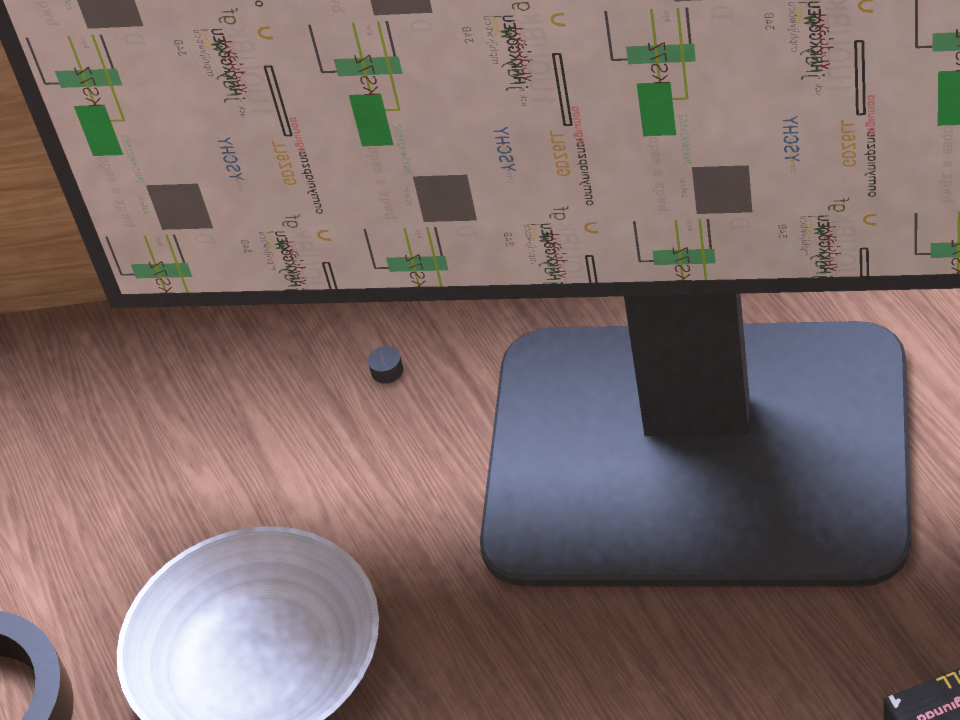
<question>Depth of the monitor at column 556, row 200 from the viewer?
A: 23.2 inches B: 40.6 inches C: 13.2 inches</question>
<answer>B</answer>
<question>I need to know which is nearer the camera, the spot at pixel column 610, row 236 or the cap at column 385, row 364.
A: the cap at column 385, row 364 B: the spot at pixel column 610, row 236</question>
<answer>B</answer>
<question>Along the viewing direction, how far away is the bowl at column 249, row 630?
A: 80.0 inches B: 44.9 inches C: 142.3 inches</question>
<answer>B</answer>
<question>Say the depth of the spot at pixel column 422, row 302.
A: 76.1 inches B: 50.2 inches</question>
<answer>B</answer>
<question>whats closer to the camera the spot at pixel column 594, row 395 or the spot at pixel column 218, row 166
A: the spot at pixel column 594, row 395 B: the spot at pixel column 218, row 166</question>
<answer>B</answer>
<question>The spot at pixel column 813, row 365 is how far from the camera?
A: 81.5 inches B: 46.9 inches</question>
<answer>B</answer>
